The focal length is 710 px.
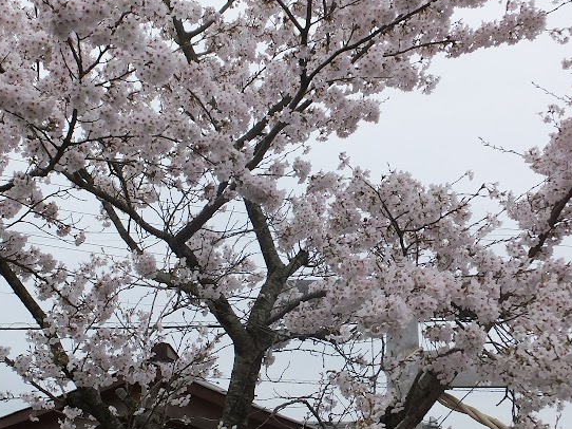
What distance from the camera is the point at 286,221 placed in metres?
4.94

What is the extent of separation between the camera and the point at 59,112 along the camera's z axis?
3.73m

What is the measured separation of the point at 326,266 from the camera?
16.0 feet

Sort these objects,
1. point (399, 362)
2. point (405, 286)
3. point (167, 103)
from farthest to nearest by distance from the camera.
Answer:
point (167, 103) > point (399, 362) > point (405, 286)

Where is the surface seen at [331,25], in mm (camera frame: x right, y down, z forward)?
(269, -1103, 4206)

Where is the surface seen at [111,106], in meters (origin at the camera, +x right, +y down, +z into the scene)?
(-0.94, -0.58, 3.82)

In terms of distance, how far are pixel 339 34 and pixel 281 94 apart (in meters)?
0.61

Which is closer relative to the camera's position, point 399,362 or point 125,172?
point 399,362

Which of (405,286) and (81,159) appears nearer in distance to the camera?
(405,286)

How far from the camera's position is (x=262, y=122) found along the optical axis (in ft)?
14.8

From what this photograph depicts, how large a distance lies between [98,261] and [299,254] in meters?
1.54

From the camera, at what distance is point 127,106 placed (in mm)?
4267

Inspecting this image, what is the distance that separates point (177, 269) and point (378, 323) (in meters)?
1.62

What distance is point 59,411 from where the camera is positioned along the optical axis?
5445mm

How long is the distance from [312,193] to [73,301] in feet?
6.12

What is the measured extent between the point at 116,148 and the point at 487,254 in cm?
247

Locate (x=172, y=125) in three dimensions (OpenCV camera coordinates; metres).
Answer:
(-0.65, -0.51, 4.08)

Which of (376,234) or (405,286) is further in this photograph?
(376,234)

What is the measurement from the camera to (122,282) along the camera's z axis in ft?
16.5

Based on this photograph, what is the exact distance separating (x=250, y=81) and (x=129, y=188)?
1.23 metres

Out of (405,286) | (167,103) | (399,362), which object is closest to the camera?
(405,286)

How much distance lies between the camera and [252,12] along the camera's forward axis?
223 inches

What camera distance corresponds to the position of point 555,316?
3242 mm
